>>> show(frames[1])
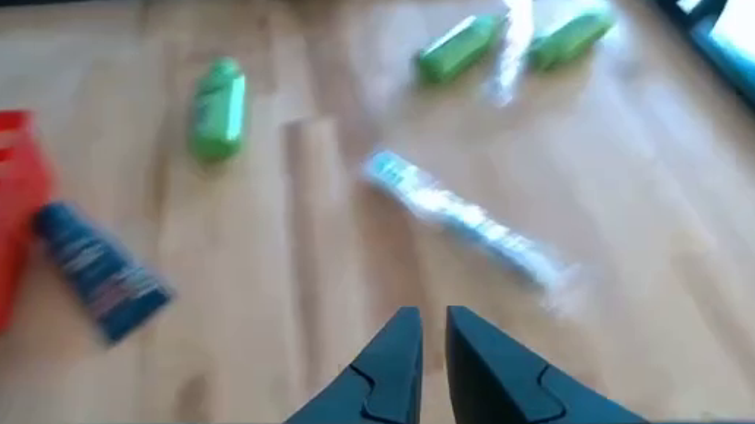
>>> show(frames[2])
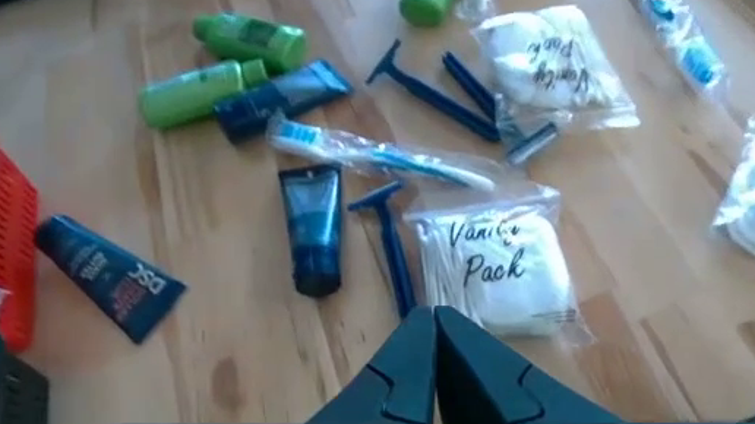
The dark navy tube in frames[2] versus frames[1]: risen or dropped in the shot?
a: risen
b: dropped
a
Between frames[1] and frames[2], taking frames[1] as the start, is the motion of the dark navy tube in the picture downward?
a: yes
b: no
b
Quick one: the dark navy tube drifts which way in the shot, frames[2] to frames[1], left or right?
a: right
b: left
b
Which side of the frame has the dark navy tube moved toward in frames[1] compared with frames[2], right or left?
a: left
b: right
a
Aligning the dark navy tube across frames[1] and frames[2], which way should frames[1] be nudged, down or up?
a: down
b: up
b
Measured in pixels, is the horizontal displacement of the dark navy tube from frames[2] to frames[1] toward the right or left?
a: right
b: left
b
